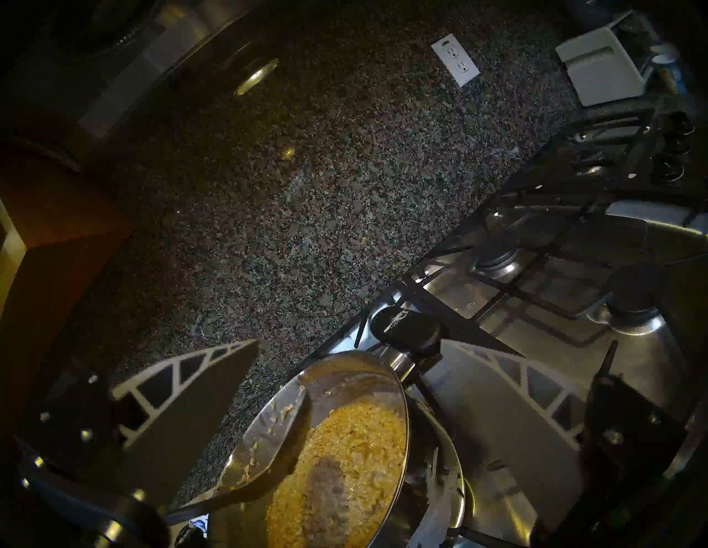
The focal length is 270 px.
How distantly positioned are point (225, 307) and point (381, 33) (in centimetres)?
66.2

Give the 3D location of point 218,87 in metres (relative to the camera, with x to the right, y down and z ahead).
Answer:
(-0.249, -0.353, 0.460)

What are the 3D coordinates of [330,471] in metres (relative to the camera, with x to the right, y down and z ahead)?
(-0.017, 0.178, 0.223)

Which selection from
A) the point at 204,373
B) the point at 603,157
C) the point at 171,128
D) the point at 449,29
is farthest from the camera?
the point at 449,29

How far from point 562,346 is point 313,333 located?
0.473m

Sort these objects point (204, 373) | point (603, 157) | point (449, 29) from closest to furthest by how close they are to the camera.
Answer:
1. point (204, 373)
2. point (603, 157)
3. point (449, 29)

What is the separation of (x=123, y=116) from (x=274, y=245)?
0.376 metres

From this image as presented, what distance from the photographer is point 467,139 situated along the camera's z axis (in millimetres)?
572

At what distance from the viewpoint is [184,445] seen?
0.075 metres

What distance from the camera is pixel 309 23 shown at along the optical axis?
458 millimetres

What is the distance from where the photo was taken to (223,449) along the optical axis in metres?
0.540

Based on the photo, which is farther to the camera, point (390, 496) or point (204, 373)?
point (390, 496)

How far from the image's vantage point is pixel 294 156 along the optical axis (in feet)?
1.700

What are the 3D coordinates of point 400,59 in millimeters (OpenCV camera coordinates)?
(107, -443, 507)

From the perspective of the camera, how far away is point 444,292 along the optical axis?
42.0cm

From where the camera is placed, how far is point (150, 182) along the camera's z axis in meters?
0.477

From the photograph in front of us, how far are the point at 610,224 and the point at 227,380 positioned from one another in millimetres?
419

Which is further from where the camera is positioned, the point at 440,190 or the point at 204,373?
the point at 440,190

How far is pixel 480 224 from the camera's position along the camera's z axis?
501mm

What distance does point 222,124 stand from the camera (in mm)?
479

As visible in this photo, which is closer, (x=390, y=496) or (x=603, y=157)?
(x=390, y=496)

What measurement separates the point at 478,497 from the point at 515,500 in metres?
0.032

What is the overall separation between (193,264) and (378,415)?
472 millimetres
